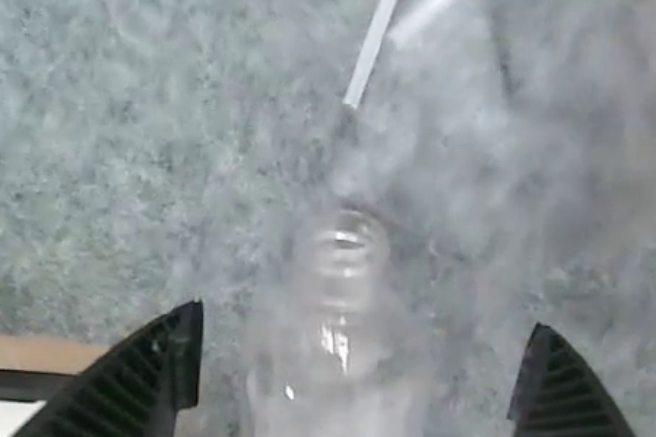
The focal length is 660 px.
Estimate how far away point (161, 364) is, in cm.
11.5
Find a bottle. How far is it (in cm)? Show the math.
Position in the image: (333, 417)
Edges: (245, 387), (421, 392)
Size in pixels = sqrt((421 - 245)^2 + (392 - 387)^2) = 176 px
Physical size: about 4.9 cm
Depth = focal length * physical size / size in pixels = 660 * 4.9 / 176 = 18.4 cm
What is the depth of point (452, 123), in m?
0.149
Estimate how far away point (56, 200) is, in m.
0.158
